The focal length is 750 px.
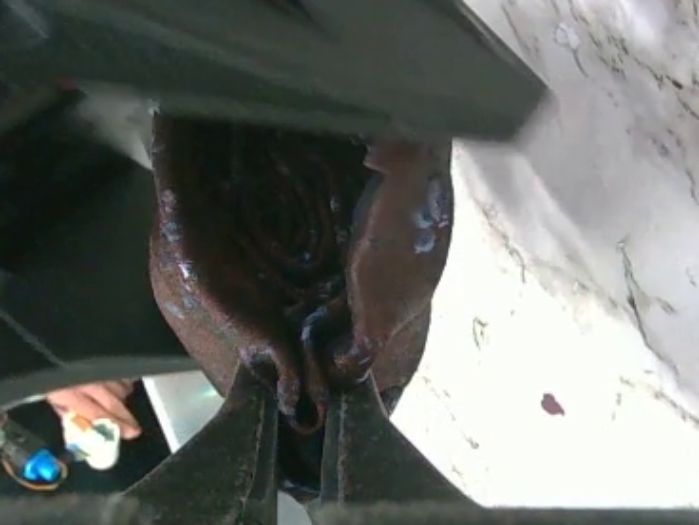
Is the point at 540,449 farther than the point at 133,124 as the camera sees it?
Yes

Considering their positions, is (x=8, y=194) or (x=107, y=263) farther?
(x=107, y=263)

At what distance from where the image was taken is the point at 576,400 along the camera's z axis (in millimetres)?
210

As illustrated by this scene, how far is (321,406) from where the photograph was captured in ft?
0.364

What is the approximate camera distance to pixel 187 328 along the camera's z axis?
0.127 m

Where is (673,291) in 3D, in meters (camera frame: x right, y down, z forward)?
(0.073, 0.007, 0.168)

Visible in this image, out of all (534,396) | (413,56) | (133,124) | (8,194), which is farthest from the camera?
(534,396)

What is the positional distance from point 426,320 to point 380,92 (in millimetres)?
44

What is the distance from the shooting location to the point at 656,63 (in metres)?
0.153

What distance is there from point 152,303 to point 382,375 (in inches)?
3.14

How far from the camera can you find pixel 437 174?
117 millimetres

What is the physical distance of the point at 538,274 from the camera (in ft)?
0.680

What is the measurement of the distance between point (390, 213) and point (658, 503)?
0.130 metres

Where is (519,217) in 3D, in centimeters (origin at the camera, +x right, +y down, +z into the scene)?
(4.7, -1.2, 20.7)

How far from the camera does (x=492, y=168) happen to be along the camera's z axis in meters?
0.210

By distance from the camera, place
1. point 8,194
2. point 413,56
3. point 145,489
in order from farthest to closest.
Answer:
1. point 8,194
2. point 413,56
3. point 145,489

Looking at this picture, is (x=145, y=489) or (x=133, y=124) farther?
(x=133, y=124)

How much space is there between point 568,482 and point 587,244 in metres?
0.081

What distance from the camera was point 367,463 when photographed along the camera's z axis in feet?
0.290

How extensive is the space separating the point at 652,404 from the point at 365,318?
0.107 m

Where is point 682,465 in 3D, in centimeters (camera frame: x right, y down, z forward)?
(8.2, 5.0, 18.2)

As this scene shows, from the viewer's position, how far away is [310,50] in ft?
0.325

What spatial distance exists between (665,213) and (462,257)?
82mm
